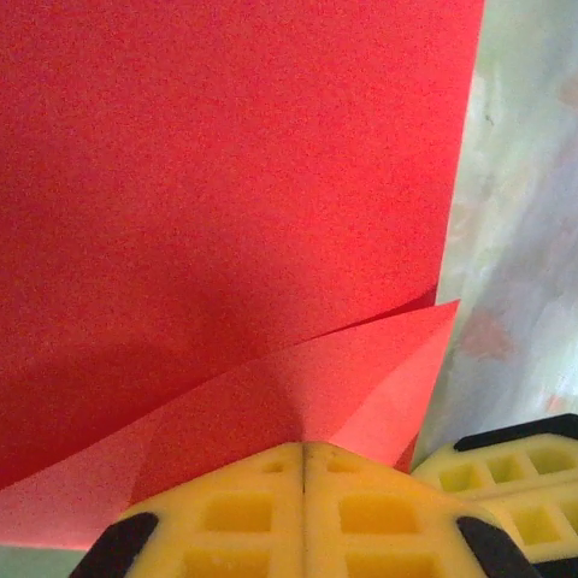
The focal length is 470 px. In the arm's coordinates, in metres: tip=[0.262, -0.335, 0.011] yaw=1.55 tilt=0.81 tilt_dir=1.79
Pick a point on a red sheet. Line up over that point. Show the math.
Red sheet: at (190, 205)
Spot straight below the gripper: (304, 436)
Offset right in the picture ≈ -0.023 m
Offset up in the picture ≈ 0.050 m
Picture right, in the arm's axes = (cos(yaw), sin(yaw)) = (cos(1.55), sin(1.55)) = (0.021, 1.000)
Picture up, in the arm's axes = (-sin(yaw), cos(yaw)) = (-1.000, 0.021)
Move = offset right * picture right + offset up * picture up = -0.023 * (0.021, 1.000) + 0.050 * (-1.000, 0.021) = (-0.050, -0.022) m
New position = tip + move = (0.262, -0.335) + (-0.050, -0.022) = (0.212, -0.357) m
Distance to move = sqrt((-0.050)^2 + (-0.022)^2) = 0.055 m
Already lined up (within 0.02 m)? 0.055 >= 0.02, so no
